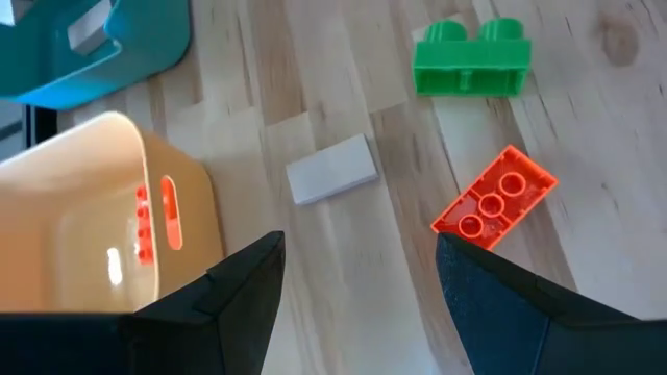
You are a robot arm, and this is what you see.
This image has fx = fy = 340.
After mirroring the image left-to-right, would the green block at 462,67 sit to the right or left of the white block at 339,167?

left

Suppose the orange bin at 79,227 moved straight down the image without any sideways drift. Would it end up in the left half of the frame?

yes

If the photo were rotated 90 degrees counterclockwise, would the green block at 462,67 appear above or below the white block at 339,167?

above

With the camera turning rightward, would whatever is at the centre of the current view leave the shot earlier or later than the orange bin at 79,227?

later

